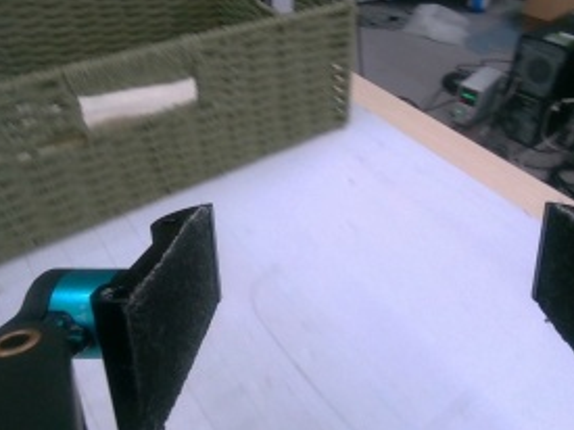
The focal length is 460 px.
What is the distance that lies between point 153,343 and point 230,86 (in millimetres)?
308

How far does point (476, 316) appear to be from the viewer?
28.9cm

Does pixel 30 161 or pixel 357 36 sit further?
pixel 357 36

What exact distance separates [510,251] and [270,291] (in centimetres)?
18.2

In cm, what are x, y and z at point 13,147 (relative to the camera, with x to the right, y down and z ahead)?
(-16.8, -4.2, 29.7)

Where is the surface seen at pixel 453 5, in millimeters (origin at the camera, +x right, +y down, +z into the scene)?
(991, -1244, 2595)

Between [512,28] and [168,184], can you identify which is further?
[512,28]

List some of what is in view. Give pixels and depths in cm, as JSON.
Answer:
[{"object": "cloth", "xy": [138, 101], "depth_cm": 32.5}, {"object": "basket", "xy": [44, 163], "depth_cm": 31.3}]

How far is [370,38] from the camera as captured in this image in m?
2.28

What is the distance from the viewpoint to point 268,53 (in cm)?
36.0

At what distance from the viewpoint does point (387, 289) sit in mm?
307

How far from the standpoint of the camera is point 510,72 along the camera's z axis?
1470mm

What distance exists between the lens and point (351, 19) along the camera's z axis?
15.22 inches

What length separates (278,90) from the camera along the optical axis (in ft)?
1.27

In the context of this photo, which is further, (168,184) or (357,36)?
(357,36)

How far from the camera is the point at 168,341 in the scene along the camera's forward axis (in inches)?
3.16

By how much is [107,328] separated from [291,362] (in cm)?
21.5
